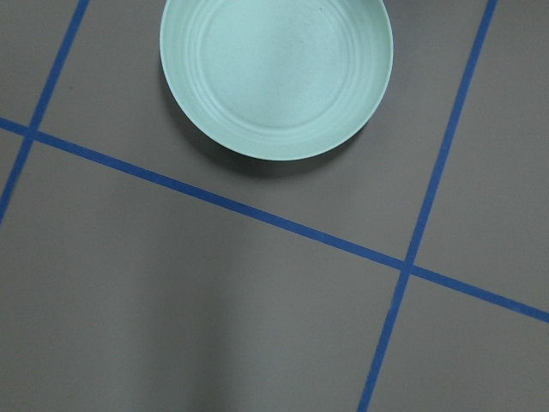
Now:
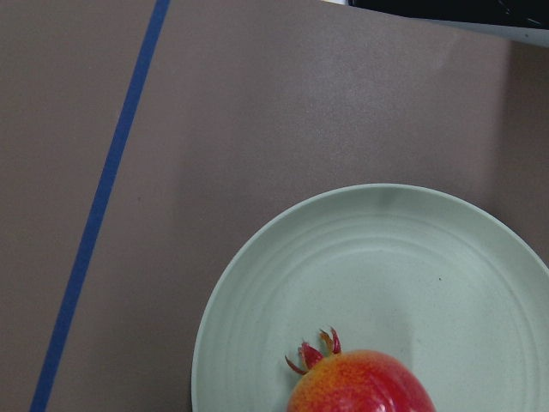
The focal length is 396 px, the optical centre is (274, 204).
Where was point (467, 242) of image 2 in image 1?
out of view
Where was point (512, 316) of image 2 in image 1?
[362, 34]
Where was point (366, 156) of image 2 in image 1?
out of view
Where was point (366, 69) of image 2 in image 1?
out of view
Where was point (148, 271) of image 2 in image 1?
out of view
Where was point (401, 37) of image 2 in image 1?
out of view
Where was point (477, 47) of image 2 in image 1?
out of view
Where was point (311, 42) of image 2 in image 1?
out of view
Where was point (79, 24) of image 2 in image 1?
out of view
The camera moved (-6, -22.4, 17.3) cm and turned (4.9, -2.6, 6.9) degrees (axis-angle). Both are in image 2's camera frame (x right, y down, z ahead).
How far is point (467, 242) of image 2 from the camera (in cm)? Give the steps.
Match in image 1: out of view, so can't triangulate
Estimated depth ≈ 25.3 cm
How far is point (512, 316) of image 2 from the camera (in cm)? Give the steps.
Match in image 1: (362, 34)
Lens distortion: small
Without the rotation = (362, 34) rotated by (-4.9, 2.6, -6.9) degrees = (359, 61)
Shift in y = 61 - 316 = -255 px
Pixels from centre = 61 - 204 = -143 px
Depth = (focal length · move down - pixels from centre · move ahead) / shift = (396 · (-22.4) - (-143) · 17.3) / (-255) = (-8870.4 - (-2473.9)) / (-255) = -6396.5 / (-255) = 25.1 cm
